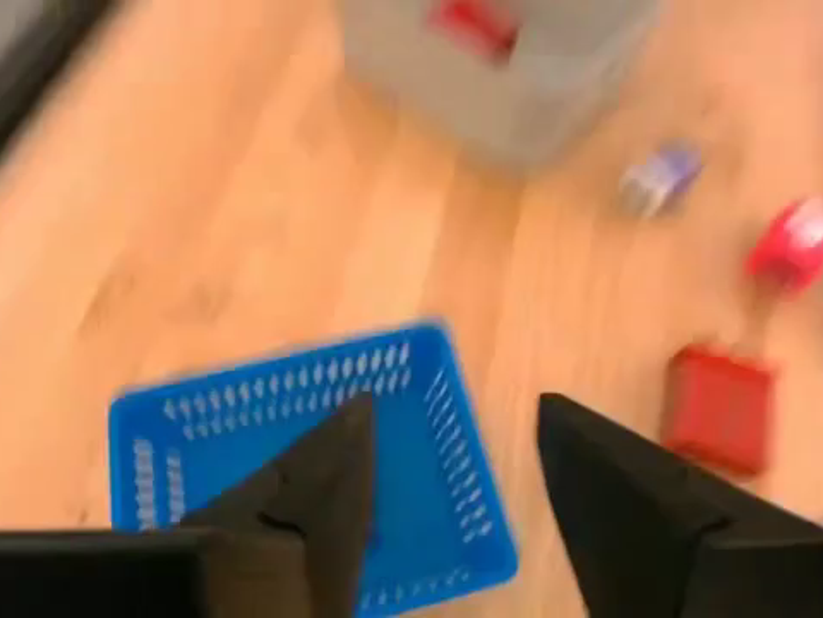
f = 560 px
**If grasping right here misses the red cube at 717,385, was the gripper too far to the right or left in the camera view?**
Left.

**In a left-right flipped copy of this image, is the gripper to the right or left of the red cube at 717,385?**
Right.

